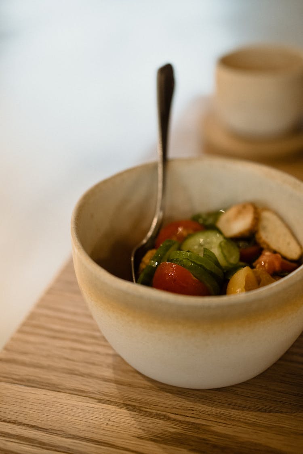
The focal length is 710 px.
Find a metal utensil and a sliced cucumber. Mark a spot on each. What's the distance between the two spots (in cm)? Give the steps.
Metal utensil: pixel (161, 162), depth ≈ 45.8 cm
Sliced cucumber: pixel (214, 245), depth ≈ 43.3 cm
Offset across the image ≈ 6.2 cm
Depth offset = 45.8 - 43.3 = 2.5 cm
Total distance = √(offset across the image² + depth offset²) = √(6.2² + 2.5²) = 6.7 cm
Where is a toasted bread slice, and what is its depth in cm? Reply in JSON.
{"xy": [238, 220], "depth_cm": 44.8}
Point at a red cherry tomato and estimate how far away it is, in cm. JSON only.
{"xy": [178, 280], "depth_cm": 39.3}
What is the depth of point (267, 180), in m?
0.44
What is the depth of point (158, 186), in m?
0.46
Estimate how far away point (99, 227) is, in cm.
43.4
